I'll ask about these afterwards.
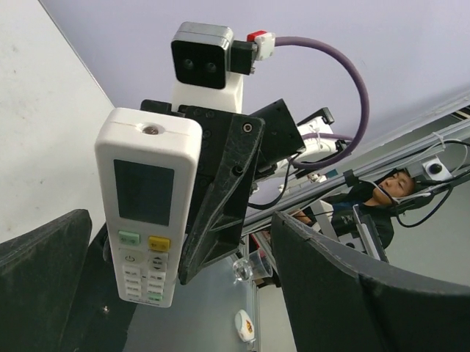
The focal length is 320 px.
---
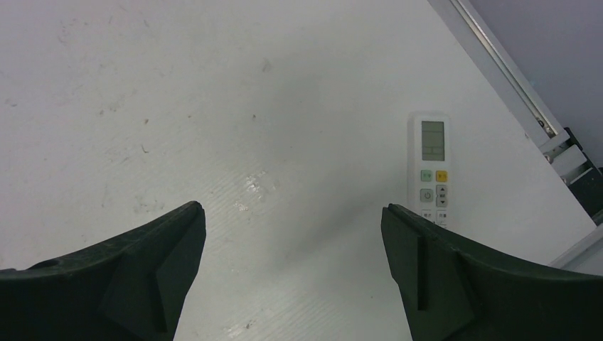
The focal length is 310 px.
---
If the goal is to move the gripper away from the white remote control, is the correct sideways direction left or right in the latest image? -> left
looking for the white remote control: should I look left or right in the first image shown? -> left
